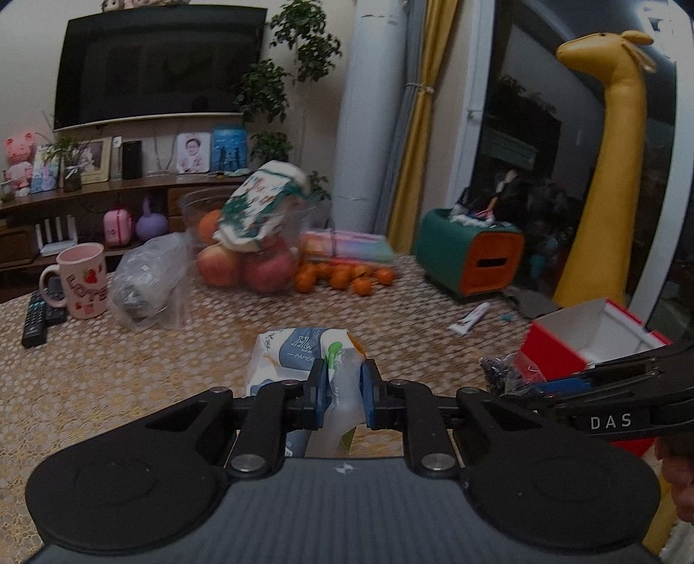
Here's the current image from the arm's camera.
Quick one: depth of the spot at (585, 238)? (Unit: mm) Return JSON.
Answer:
{"answer_mm": 582}
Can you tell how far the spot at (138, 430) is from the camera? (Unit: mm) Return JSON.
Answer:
{"answer_mm": 62}
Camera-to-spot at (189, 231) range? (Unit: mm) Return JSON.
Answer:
{"answer_mm": 461}
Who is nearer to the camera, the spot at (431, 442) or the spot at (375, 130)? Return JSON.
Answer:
{"answer": "spot at (431, 442)"}
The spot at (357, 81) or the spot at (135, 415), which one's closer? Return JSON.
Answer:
{"answer": "spot at (135, 415)"}
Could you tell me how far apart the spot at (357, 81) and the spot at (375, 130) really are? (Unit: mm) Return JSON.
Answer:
{"answer_mm": 295}
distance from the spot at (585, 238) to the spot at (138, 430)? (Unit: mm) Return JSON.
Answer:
{"answer_mm": 803}
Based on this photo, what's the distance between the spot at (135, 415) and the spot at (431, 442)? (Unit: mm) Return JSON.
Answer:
{"answer_mm": 320}
